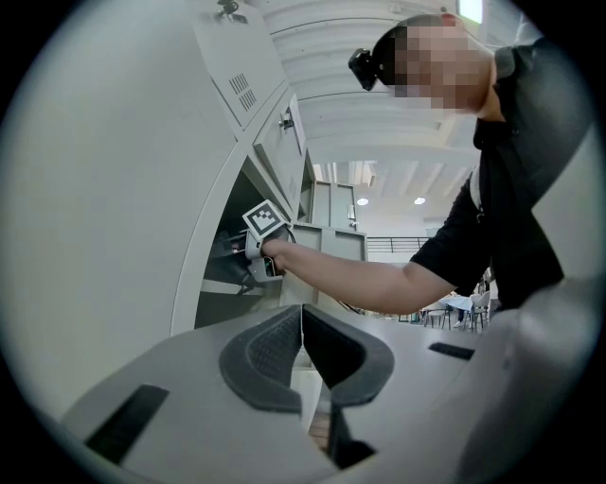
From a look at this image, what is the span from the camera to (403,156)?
133.6 cm

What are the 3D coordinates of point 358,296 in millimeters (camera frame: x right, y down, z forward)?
(100, 101, 238)

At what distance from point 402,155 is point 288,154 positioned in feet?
5.65

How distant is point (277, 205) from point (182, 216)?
0.26m

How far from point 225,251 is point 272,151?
0.24 meters

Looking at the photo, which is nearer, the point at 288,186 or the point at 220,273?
the point at 220,273

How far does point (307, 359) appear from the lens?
1.044ft

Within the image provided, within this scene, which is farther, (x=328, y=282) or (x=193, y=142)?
(x=328, y=282)

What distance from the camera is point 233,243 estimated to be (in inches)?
10.88

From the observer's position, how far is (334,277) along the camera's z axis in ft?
0.83

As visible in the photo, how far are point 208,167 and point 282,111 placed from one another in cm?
31.6

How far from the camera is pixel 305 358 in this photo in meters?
0.32

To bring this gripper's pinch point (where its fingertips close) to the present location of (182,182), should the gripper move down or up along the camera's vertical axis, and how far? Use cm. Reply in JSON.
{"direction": "up", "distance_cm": 11.0}

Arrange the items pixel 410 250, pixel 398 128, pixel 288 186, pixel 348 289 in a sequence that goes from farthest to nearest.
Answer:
pixel 410 250, pixel 398 128, pixel 288 186, pixel 348 289

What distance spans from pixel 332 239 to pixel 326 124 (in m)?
1.64

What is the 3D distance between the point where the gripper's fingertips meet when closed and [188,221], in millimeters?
149

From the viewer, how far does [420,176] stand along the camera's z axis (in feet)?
10.20

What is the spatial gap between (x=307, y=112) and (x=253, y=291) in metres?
1.85

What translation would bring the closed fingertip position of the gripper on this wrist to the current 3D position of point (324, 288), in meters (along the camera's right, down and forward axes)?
(0.033, 0.039, 0.152)

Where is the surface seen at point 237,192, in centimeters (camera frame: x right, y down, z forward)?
(-16.8, -12.4, 33.8)

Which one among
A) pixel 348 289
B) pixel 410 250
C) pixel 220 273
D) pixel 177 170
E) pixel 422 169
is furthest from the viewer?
pixel 410 250

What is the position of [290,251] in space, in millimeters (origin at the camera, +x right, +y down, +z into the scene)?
(-25, 23, 281)

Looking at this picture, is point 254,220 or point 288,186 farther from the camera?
point 288,186

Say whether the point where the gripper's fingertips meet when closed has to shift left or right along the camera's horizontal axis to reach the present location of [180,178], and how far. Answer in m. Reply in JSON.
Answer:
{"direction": "left", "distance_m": 0.127}

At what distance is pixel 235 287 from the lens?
10.53 inches

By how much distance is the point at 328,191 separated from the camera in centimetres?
84.2

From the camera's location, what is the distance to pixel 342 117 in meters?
1.28
